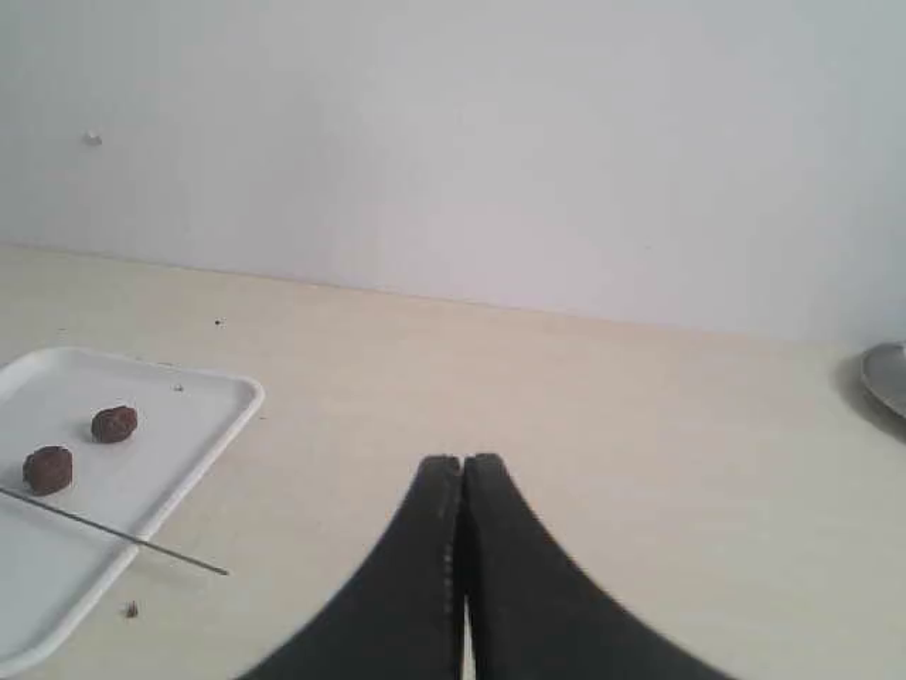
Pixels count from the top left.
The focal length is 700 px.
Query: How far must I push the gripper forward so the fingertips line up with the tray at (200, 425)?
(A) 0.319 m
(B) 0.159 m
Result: A
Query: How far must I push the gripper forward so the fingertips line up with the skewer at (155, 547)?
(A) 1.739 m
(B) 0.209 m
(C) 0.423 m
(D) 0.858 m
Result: B
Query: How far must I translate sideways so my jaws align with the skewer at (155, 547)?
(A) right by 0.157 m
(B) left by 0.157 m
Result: B
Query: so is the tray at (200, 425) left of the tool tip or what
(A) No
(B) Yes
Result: B
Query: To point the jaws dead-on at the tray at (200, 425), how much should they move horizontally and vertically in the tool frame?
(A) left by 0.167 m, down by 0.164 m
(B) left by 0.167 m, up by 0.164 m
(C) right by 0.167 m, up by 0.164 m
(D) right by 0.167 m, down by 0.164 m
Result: A
